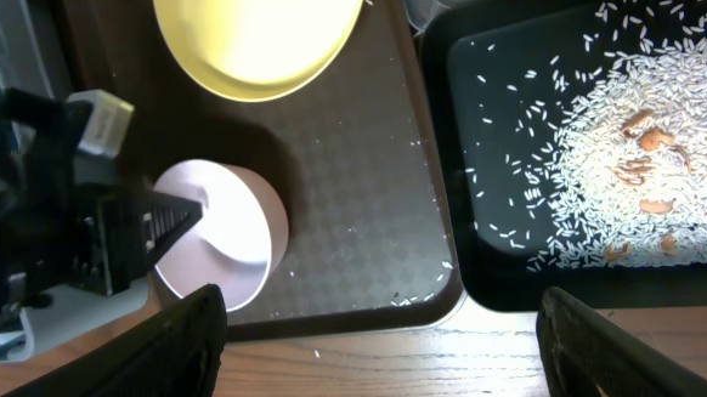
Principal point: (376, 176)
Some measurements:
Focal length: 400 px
Give the vector from the gripper fingertips to the white paper cup in millimeters, in the camera frame with x right, y down, z forward.
(-133, 34, 258)

